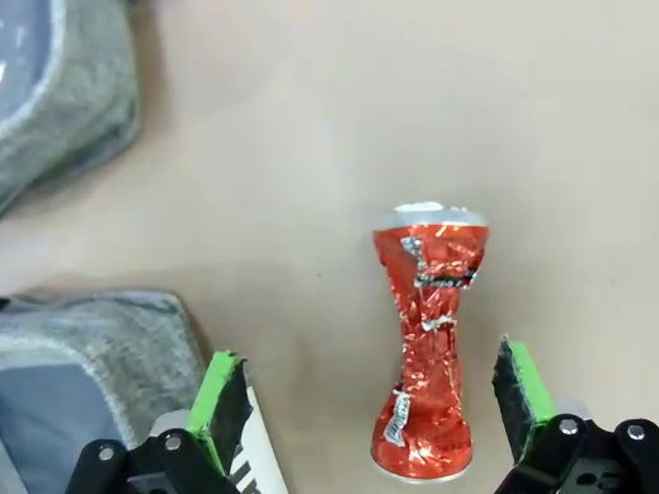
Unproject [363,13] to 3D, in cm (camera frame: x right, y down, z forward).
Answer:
(1.6, -12.0, 21.7)

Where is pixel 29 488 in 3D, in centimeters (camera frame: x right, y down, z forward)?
(-23.6, 18.4, 27.2)

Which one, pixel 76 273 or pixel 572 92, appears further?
pixel 76 273

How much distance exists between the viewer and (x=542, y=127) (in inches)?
8.54

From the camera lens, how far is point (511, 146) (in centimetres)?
22.0

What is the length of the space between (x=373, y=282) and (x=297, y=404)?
0.081 m

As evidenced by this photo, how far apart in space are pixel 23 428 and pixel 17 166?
0.201m

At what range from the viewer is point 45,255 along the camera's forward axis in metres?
0.246

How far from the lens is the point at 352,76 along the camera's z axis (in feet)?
0.727

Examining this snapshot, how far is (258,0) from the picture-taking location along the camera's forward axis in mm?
220

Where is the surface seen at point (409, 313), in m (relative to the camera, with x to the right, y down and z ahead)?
(0.033, 0.027, 0.190)

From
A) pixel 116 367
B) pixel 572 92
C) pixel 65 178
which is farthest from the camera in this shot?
pixel 65 178

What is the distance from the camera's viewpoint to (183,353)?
0.218 metres

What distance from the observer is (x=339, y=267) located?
0.770 ft

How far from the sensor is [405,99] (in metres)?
0.221

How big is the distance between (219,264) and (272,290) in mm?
31

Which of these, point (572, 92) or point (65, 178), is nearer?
point (572, 92)

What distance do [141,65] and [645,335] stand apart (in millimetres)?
328

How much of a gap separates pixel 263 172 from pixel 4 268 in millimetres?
187

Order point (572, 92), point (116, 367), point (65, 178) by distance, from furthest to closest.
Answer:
1. point (65, 178)
2. point (572, 92)
3. point (116, 367)

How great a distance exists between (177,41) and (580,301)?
26.2 centimetres

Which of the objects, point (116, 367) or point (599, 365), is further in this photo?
point (599, 365)

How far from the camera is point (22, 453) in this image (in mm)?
266
